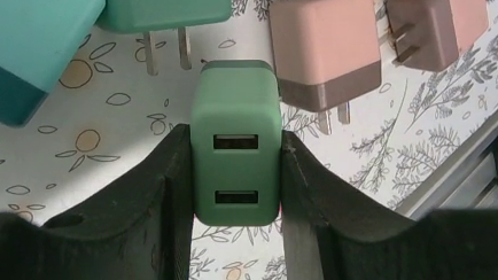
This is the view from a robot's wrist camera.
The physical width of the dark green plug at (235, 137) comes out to 24 millimeters.
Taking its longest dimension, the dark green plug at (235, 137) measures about 51 millimeters.
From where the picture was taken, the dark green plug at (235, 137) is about 123 millimeters away.
